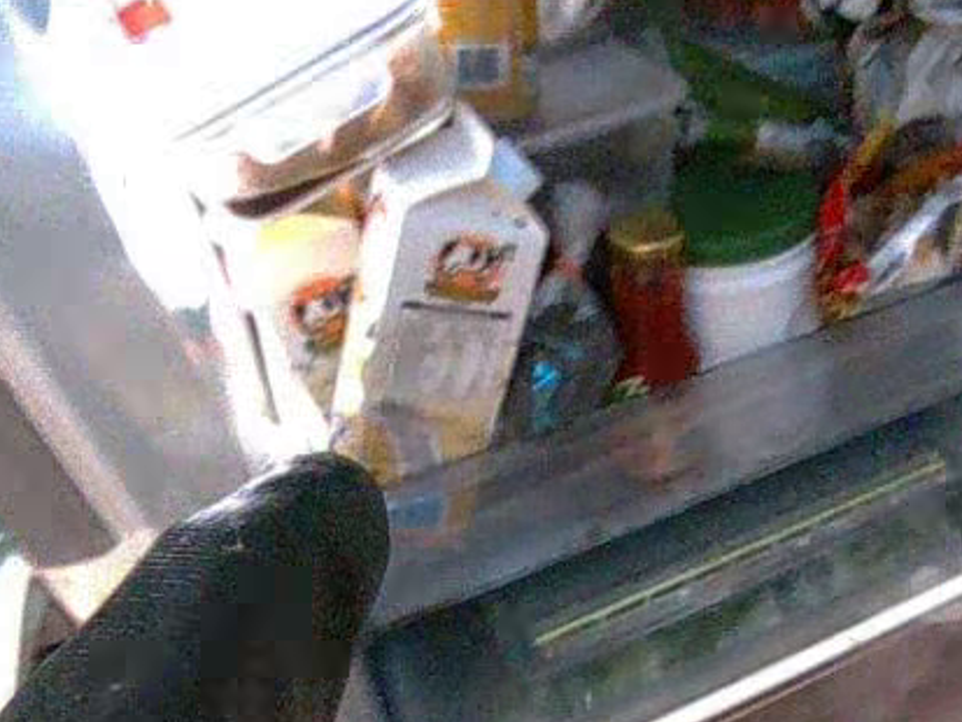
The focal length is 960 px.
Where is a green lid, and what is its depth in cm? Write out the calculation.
Pixel: (741, 215)
Edges: (674, 211), (818, 202)
Apparent size = √((818 − 674)² + (211 − 202)²) = 144 px
Physical size ≈ 7.9 cm
Distance from the camera = focal length × physical size ÷ apparent size = 960 × 7.9 ÷ 144 = 52.7 cm
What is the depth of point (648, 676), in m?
0.523
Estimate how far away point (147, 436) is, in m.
0.309
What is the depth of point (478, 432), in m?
0.481
